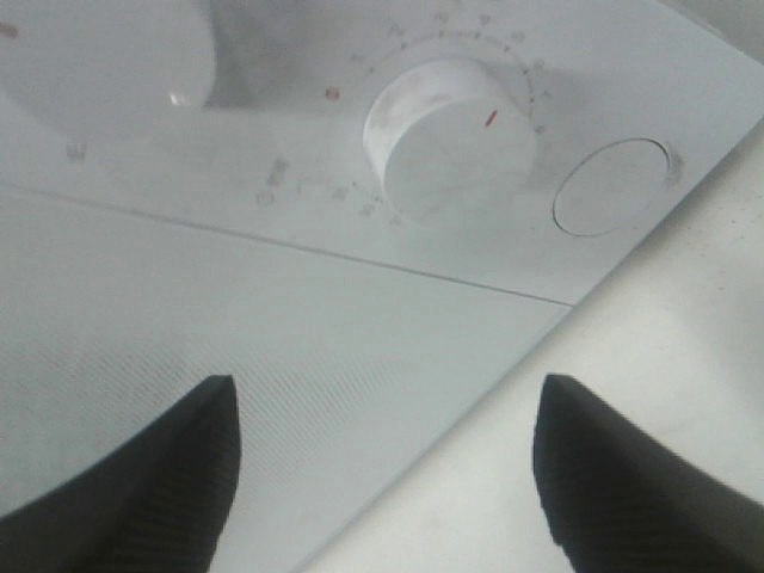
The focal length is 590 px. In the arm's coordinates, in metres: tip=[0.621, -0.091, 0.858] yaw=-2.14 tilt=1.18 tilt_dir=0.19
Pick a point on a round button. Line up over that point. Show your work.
Round button: at (612, 185)
Spot straight below the gripper: (718, 444)
Error right in the image ≈ 0.011 m (measured in the arm's xy plane; from this camera angle, the point appears left of the landing spot)
Error up in the image ≈ 0.069 m
Image right, in the arm's axes = (cos(yaw), sin(yaw)) = (cos(-2.14), sin(-2.14)) = (-0.539, -0.842)
Image up, in the arm's axes = (-sin(yaw), cos(yaw)) = (0.842, -0.539)
Move = error right · image right + error up · image up = 0.011 · (-0.539, -0.842) + 0.069 · (0.842, -0.539) = (0.052, -0.046) m
Goal = tip + move = (0.621, -0.091) + (0.052, -0.046) = (0.673, -0.137) m
Distance to move = √(0.052² + (-0.046)²) = 0.069 m
Already lined up (within 0.02 m)? 0.069 ≥ 0.02, so no
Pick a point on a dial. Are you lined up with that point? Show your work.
Dial: at (448, 143)
Spot straight below the gripper: (718, 444)
Error right in the image ≈ 0.019 m (measured in the arm's xy plane; from this camera angle, the point appears left of the landing spot)
Error up in the image ≈ 0.055 m
Image right, in the arm's axes = (cos(yaw), sin(yaw)) = (cos(-2.14), sin(-2.14)) = (-0.539, -0.842)
Image up, in the arm's axes = (-sin(yaw), cos(yaw)) = (0.842, -0.539)
Move = error right · image right + error up · image up = 0.019 · (-0.539, -0.842) + 0.055 · (0.842, -0.539) = (0.036, -0.046) m
Goal = tip + move = (0.621, -0.091) + (0.036, -0.046) = (0.657, -0.137) m
Distance to move = √(0.036² + (-0.046)²) = 0.058 m
Lined up (within 0.02 m)? 0.058 ≥ 0.02, so no
